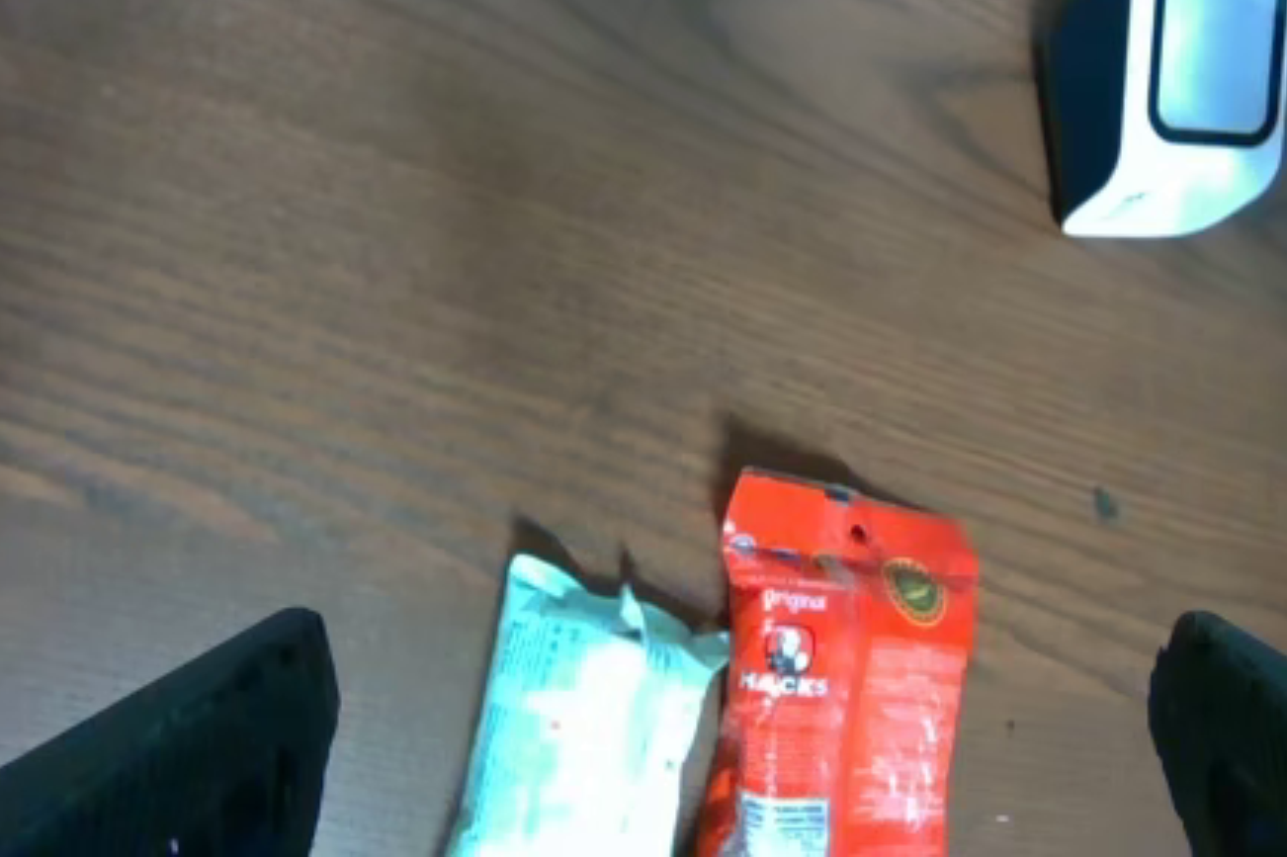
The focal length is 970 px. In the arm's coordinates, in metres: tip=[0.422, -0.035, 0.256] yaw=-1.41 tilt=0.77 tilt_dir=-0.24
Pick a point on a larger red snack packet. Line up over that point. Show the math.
Larger red snack packet: at (852, 564)
Where the gripper would land: (465, 590)
Error right in the image ≈ 0.134 m
Error up in the image ≈ 0.010 m
Image right, in the arm's axes = (cos(yaw), sin(yaw)) = (cos(-1.41), sin(-1.41)) = (0.160, -0.987)
Image up, in the arm's axes = (-sin(yaw), cos(yaw)) = (0.987, 0.160)
Move = error right × image right + error up × image up = 0.134 × (0.160, -0.987) + 0.010 × (0.987, 0.160) = (0.031, -0.131) m
Target = tip + move = (0.422, -0.035) + (0.031, -0.131) = (0.453, -0.166) m
Length of the move = √(0.031² + (-0.131)²) = 0.135 m
Lined up to begin with (within 0.02 m)? 0.135 ≥ 0.02, so no
